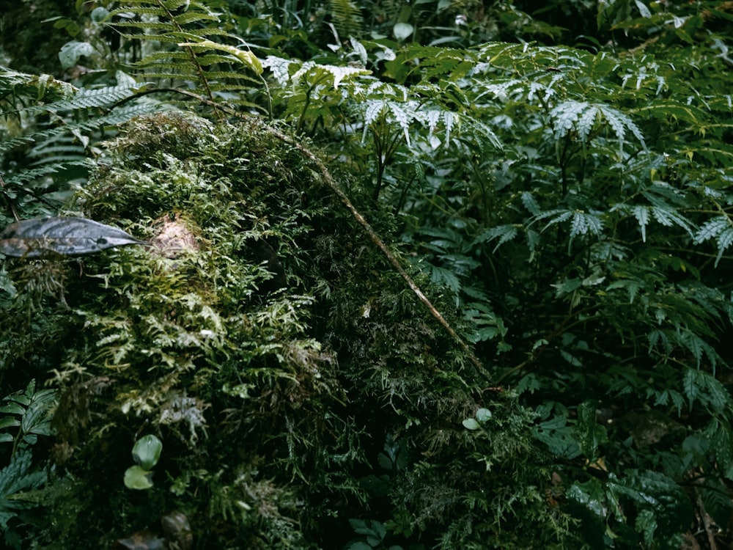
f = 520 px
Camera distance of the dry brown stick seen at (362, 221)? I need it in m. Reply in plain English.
The camera is separated from the dry brown stick seen at (362, 221) by 0.595m.

